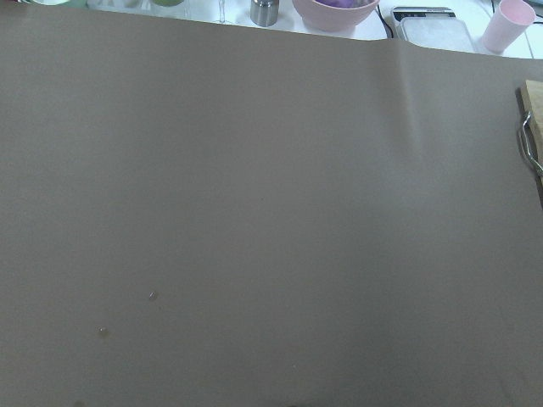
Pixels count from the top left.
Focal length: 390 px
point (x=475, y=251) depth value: 53.8 cm
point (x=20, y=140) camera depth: 54.1 cm
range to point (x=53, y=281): 47.1 cm
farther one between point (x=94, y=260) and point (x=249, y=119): point (x=249, y=119)
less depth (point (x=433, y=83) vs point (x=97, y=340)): point (x=97, y=340)
